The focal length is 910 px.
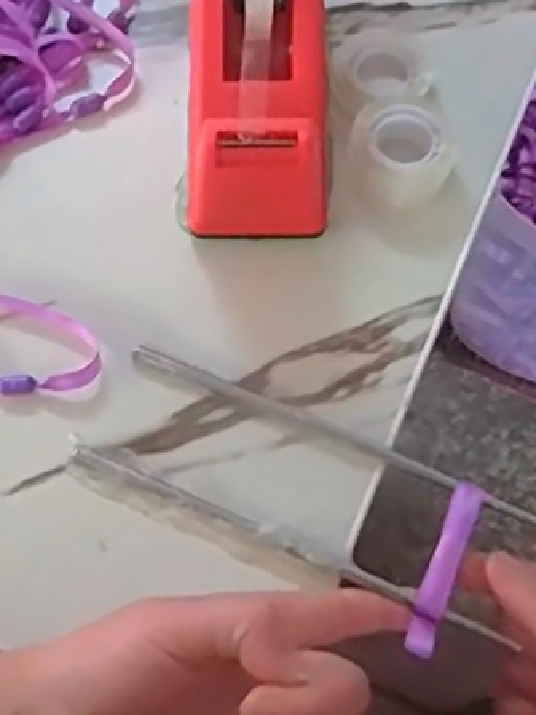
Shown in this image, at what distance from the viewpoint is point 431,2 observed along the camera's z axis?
1.547 ft

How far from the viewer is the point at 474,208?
0.420 meters

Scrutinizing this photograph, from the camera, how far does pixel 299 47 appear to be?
388 millimetres

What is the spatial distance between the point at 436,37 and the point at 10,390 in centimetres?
27.3

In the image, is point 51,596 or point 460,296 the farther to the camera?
point 460,296

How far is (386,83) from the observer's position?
44.2 centimetres

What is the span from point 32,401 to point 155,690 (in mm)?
134

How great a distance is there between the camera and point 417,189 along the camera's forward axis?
1.367 feet

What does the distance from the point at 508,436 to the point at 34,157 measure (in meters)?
0.851

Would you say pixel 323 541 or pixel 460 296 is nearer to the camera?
pixel 323 541

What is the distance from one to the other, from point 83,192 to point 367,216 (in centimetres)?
13.3

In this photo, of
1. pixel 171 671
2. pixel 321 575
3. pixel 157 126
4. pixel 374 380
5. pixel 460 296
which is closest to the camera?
pixel 171 671

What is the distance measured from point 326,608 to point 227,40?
0.233 meters

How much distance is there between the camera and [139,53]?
0.446m

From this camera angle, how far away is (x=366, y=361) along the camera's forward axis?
1.287 ft

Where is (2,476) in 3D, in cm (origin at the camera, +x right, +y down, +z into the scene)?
(-10.9, 4.8, 36.7)

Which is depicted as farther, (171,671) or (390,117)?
(390,117)

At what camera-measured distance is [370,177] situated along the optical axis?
1.369ft

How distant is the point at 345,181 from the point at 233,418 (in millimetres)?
126

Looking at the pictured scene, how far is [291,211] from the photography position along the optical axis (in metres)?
0.384

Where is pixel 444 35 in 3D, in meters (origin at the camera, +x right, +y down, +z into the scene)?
(0.088, -0.162, 0.459)

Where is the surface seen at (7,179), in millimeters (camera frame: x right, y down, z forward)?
(-124, -85, 424)

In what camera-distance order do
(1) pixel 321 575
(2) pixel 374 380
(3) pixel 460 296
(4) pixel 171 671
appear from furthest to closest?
(3) pixel 460 296 → (2) pixel 374 380 → (1) pixel 321 575 → (4) pixel 171 671
